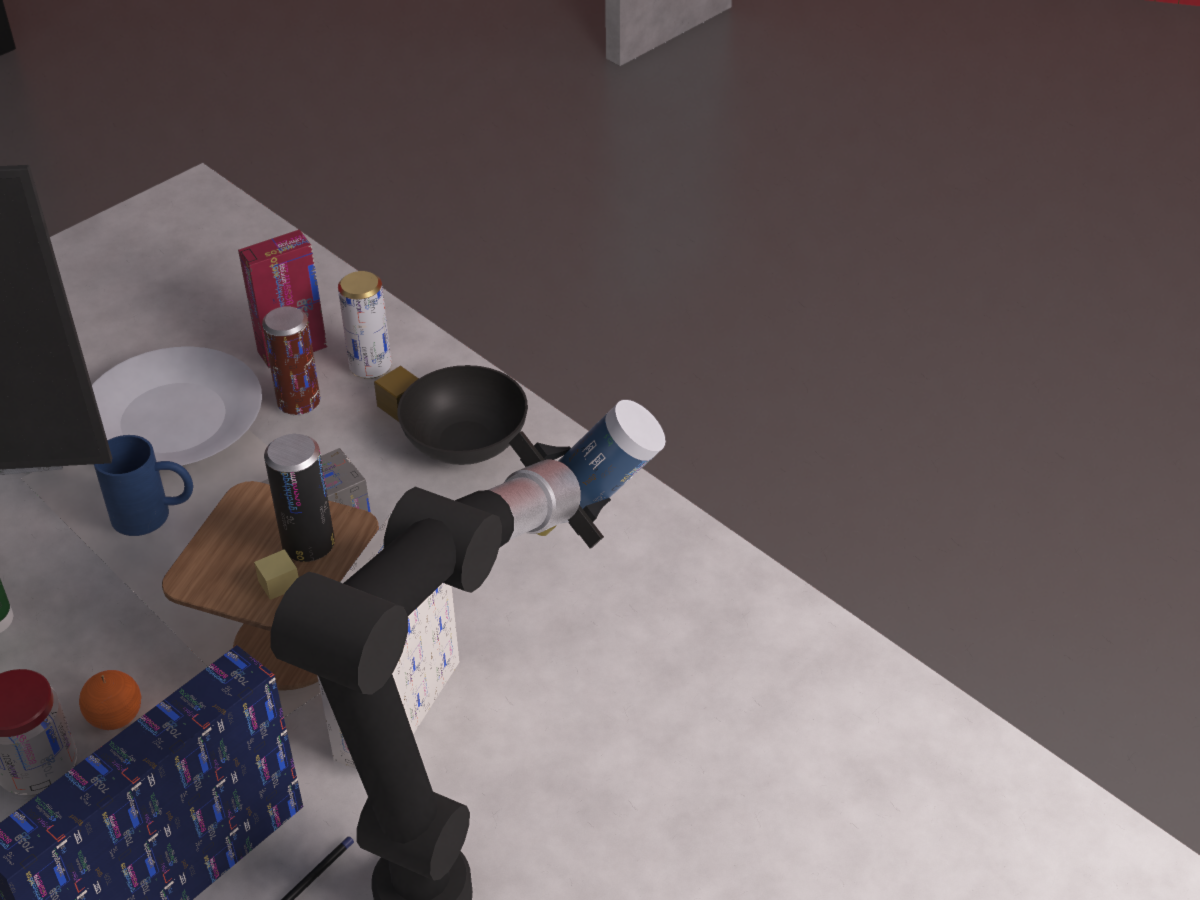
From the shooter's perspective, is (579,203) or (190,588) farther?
(579,203)

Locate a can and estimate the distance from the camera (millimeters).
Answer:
(365, 324), 2096 millimeters

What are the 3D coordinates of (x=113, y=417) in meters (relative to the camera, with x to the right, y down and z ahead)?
(-0.590, -0.039, 2.101)

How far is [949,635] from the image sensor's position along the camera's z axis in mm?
2757

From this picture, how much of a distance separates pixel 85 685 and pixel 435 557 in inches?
21.38

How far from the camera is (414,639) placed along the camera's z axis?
1.693 m

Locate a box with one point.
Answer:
(282,284)

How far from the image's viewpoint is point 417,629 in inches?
66.64

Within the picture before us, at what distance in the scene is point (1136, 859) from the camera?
1.647 m

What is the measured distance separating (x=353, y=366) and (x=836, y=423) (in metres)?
1.215

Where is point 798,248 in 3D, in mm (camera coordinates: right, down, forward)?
(400, -407, 3496)

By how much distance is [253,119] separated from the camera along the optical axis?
3859mm

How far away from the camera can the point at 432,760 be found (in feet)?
5.703

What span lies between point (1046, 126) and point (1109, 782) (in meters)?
1.753

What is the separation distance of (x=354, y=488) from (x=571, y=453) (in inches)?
14.05

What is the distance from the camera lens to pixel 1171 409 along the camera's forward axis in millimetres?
3136

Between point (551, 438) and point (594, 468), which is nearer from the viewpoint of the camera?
point (594, 468)

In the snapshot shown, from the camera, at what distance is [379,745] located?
1.374 meters

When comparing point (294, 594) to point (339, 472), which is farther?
point (339, 472)
